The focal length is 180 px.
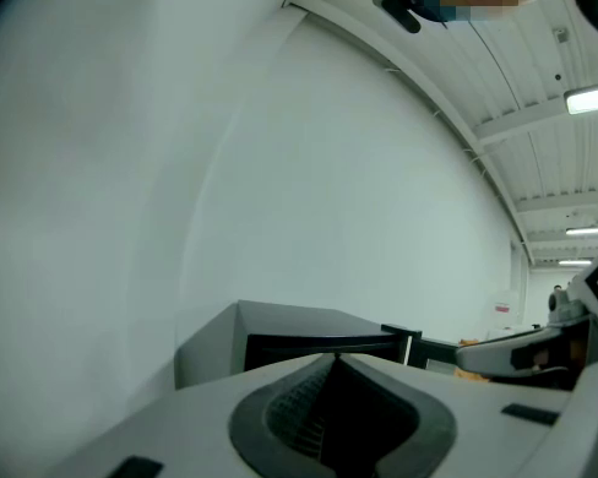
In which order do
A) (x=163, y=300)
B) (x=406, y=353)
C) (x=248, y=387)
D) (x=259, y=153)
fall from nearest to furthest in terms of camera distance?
1. (x=248, y=387)
2. (x=406, y=353)
3. (x=163, y=300)
4. (x=259, y=153)

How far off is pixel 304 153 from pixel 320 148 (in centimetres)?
8.6

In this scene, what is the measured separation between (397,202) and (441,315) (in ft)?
2.726

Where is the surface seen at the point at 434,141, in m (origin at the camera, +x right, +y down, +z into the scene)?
(1.018, -0.805, 1.138)

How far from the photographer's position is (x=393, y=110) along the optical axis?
1.001 m

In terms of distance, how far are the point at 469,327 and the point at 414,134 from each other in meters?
1.680

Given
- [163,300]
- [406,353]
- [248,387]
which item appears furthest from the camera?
[163,300]

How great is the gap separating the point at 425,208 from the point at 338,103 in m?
0.795

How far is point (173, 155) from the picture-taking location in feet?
1.718

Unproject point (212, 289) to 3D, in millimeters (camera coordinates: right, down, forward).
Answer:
(-270, 151, 545)

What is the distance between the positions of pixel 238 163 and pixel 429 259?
3.663 ft

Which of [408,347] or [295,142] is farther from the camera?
[295,142]

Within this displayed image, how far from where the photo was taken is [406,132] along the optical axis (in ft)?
3.332

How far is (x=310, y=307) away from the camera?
65.6 cm

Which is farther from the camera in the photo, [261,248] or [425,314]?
[425,314]

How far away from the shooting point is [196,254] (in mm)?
541

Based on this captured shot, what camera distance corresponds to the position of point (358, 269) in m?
0.756

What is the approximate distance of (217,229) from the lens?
1.895 feet

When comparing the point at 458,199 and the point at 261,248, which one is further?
the point at 458,199

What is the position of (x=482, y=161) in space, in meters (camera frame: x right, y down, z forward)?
(1.949, -0.941, 1.375)

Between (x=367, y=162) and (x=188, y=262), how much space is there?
2.843 feet

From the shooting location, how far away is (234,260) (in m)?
0.586

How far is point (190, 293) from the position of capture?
1.699ft
